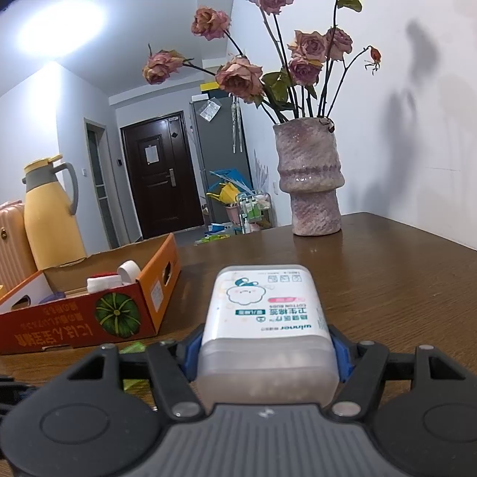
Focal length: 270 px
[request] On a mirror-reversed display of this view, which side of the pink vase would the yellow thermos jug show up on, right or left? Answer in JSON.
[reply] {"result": "right"}
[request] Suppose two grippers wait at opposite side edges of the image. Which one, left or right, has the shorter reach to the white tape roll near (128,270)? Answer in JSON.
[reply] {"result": "left"}
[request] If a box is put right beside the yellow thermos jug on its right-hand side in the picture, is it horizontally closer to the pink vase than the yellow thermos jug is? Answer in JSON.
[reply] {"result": "yes"}
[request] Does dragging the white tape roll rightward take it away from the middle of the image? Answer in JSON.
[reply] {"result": "no"}
